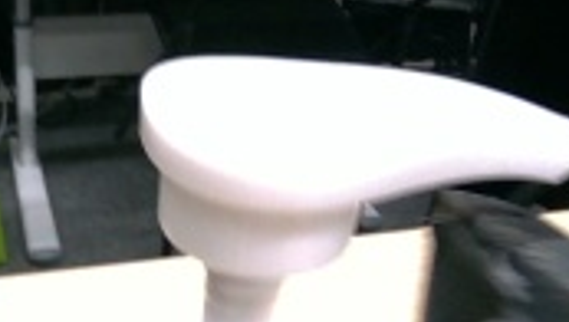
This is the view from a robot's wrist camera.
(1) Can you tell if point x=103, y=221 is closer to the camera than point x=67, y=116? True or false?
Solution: true
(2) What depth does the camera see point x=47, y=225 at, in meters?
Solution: 1.48 m
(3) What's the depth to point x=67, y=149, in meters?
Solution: 1.85 m
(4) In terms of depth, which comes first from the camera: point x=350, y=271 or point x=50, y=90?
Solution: point x=350, y=271
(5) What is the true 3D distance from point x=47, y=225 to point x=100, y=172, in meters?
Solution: 0.31 m
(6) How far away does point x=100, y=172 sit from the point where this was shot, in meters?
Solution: 1.77 m
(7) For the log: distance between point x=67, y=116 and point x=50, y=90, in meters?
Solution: 0.09 m
